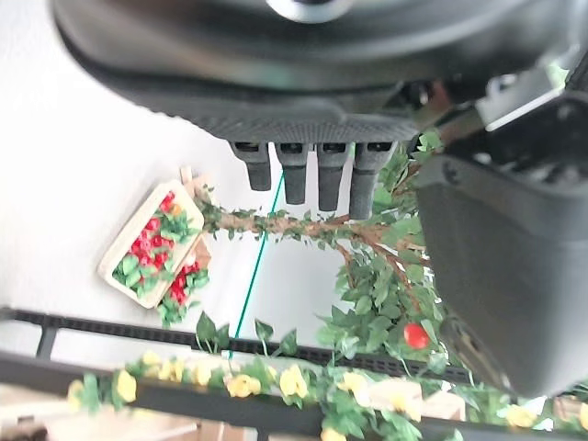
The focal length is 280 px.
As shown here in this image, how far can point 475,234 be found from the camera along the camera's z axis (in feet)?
0.25

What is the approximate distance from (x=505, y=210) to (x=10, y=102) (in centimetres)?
87.6

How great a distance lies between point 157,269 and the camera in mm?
1072

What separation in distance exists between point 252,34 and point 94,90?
39.36 inches

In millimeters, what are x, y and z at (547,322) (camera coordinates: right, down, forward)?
(62, 24, 72)

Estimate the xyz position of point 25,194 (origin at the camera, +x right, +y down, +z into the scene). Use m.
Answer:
(-0.641, -0.080, 0.630)

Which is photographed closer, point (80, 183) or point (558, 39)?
point (558, 39)

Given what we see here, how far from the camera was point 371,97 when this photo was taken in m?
0.06

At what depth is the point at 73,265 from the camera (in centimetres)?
78.7

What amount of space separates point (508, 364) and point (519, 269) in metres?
0.04

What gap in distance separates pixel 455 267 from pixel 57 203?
3.046 ft

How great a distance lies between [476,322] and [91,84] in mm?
1027

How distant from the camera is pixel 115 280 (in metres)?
0.89

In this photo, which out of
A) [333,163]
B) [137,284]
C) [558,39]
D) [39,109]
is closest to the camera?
[558,39]

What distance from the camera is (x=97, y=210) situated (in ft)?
2.75

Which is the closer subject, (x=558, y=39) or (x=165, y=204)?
(x=558, y=39)

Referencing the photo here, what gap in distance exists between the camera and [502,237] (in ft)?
0.23

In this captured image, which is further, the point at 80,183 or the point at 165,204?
the point at 165,204

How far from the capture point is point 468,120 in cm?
6.1

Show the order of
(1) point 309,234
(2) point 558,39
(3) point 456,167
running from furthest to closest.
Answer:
(1) point 309,234 > (3) point 456,167 > (2) point 558,39

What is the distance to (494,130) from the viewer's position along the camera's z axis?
0.06 meters

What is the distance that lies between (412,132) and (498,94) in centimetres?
1.9

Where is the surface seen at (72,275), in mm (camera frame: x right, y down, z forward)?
(-662, 129, 785)
